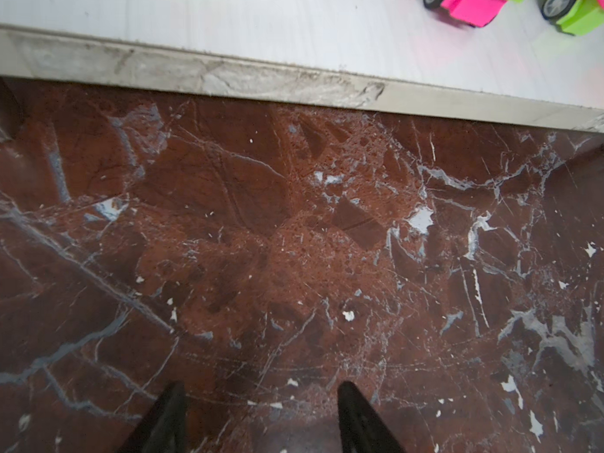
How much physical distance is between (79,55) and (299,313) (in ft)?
0.406

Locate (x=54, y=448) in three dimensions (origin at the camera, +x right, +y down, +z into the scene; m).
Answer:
(-0.088, 0.074, 0.091)

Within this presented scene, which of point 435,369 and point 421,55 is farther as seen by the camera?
point 435,369

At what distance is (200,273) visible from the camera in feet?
0.423

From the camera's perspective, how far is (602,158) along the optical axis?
0.300 meters

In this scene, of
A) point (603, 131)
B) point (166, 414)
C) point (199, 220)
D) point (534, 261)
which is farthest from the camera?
point (534, 261)

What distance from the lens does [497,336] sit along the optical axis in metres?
0.190

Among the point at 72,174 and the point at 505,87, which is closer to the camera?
the point at 72,174

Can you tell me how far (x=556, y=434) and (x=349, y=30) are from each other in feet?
0.760

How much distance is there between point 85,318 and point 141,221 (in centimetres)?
4.3

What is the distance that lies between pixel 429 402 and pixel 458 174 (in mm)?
139

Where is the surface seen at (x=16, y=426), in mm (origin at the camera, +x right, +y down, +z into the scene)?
(-100, 66, 89)

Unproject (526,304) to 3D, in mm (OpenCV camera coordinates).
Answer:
(142, 48, 207)

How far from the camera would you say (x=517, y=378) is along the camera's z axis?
0.186 metres

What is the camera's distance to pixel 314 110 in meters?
0.184

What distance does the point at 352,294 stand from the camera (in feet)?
0.518

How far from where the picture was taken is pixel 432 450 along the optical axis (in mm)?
151

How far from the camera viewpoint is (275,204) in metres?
0.155

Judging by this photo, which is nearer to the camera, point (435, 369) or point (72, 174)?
point (72, 174)

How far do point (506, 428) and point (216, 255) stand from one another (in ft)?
0.589

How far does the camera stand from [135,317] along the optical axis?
11.3cm

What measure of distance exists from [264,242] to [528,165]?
228mm

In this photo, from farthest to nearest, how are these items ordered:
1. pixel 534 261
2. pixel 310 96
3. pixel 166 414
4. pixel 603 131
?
pixel 534 261 > pixel 603 131 > pixel 310 96 > pixel 166 414
